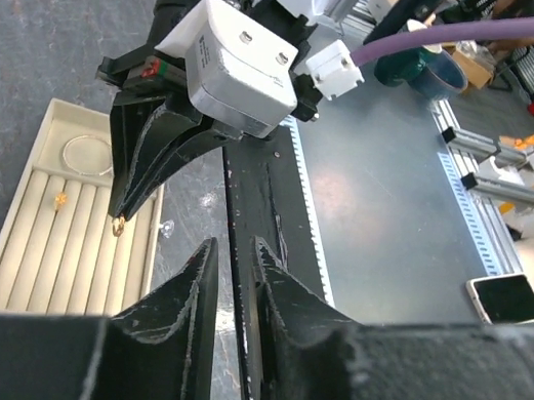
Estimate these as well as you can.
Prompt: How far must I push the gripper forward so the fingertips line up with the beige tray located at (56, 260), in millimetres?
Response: The beige tray located at (56, 260) is 106 mm ahead.

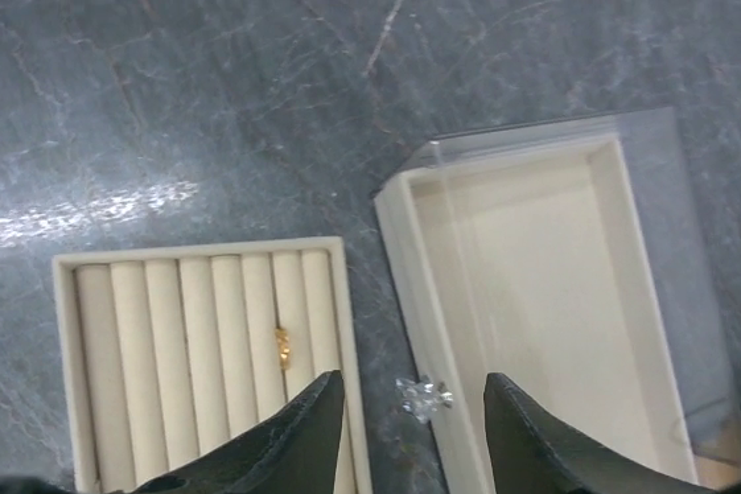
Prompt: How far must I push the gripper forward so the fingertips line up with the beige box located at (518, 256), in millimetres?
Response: The beige box located at (518, 256) is 132 mm ahead.

